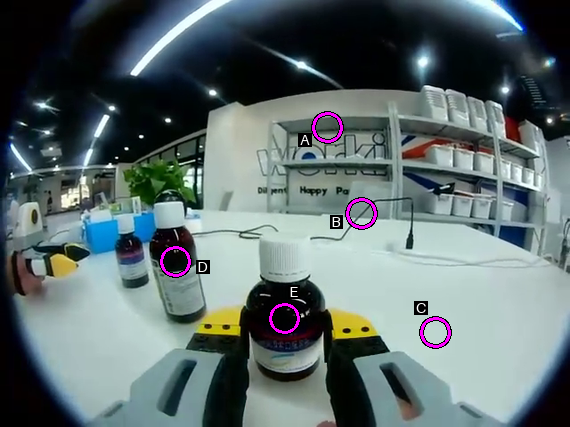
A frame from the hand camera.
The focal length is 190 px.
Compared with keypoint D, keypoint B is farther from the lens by 1550 mm.
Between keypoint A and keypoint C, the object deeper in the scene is keypoint A.
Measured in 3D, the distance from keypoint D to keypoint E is 111 mm.
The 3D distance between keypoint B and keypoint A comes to 1380 mm.
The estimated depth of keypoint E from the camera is 83 mm.
